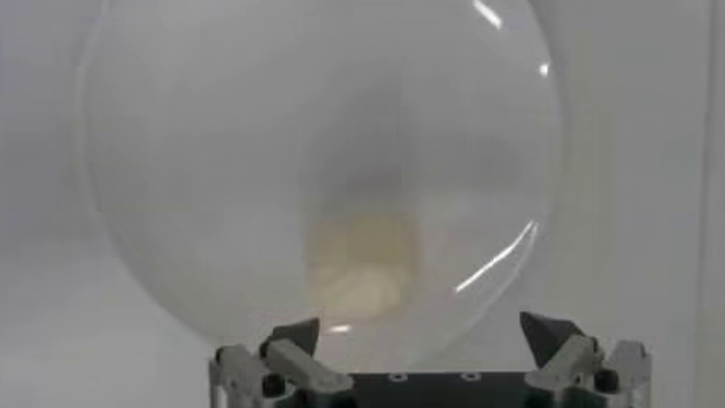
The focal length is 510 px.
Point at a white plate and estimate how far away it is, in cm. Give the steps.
Pixel: (213, 149)
Edges: (88, 144), (558, 144)
Size in the image = 558 - 88 = 470 px
True size ≈ 31.3 cm
Depth = focal length × true size / size in the image = 510 × 31.3 / 470 = 34.0 cm
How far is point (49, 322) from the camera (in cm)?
30.7
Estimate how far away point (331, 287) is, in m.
0.349
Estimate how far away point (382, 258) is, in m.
0.358
